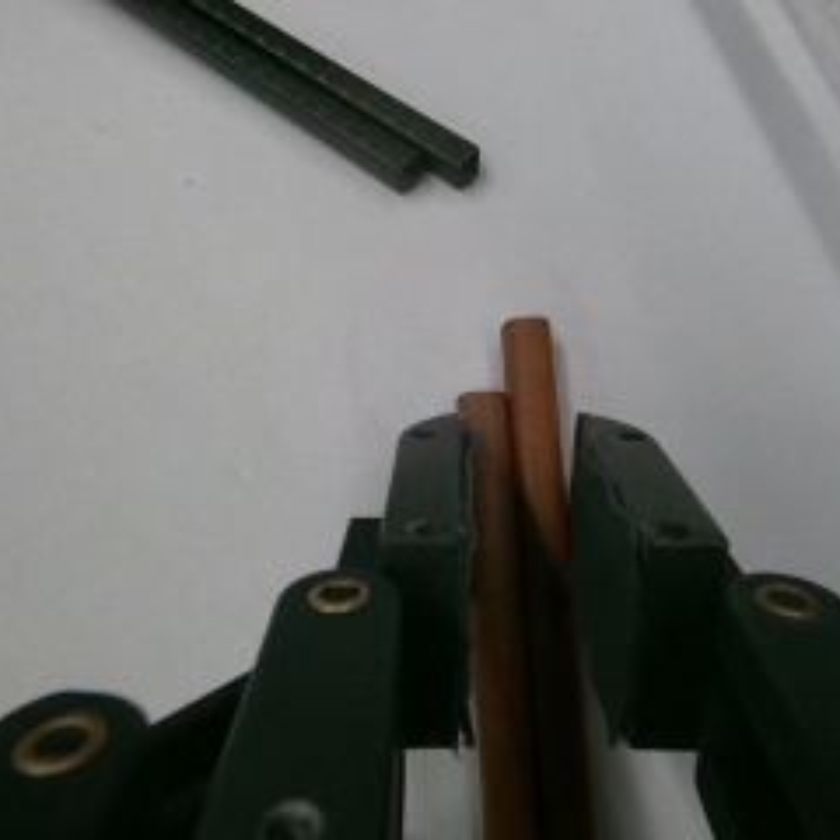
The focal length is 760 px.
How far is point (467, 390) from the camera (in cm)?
11.1
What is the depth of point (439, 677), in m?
0.070
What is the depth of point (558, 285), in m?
0.125
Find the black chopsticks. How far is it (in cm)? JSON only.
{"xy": [299, 89], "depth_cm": 13.4}
